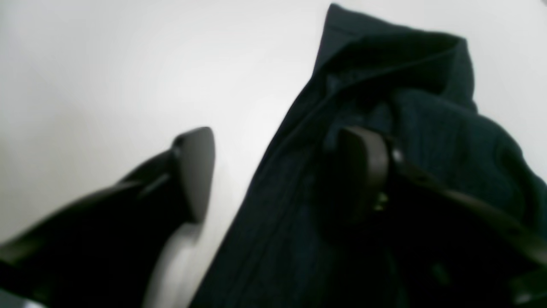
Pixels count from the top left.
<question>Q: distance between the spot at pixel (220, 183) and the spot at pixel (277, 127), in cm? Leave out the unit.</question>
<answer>4.7</answer>
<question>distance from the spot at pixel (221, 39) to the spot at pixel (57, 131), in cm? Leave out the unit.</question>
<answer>11.2</answer>
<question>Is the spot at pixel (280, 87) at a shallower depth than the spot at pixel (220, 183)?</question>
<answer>No.</answer>
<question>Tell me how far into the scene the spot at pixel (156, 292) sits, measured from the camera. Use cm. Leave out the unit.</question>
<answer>11.0</answer>
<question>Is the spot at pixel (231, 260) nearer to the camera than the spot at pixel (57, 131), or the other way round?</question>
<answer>spot at pixel (231, 260)</answer>
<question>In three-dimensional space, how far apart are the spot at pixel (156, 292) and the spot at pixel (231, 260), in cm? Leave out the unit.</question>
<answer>4.3</answer>
